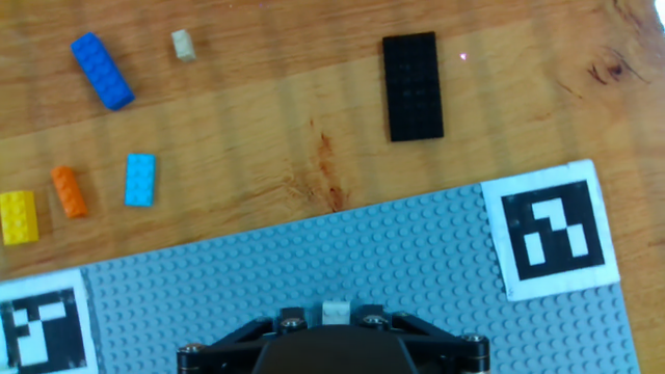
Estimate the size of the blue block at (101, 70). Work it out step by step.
Real size ≈ 5.0 cm
Edge pixels: (81, 38), (123, 106)
Apparent size = √((123 − 81)² + (106 − 38)²) = 80 px
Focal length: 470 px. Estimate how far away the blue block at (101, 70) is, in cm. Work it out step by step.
Distance = focal length × real size / apparent size = 470 × 5.0 / 80 = 29.4 cm
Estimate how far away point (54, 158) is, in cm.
30.2
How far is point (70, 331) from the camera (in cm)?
29.2
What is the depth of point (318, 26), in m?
0.29
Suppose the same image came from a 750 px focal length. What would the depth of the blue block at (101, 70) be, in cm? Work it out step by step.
Distance = focal length × real size / apparent size = 750 × 5.0 / 80 = 46.9 cm
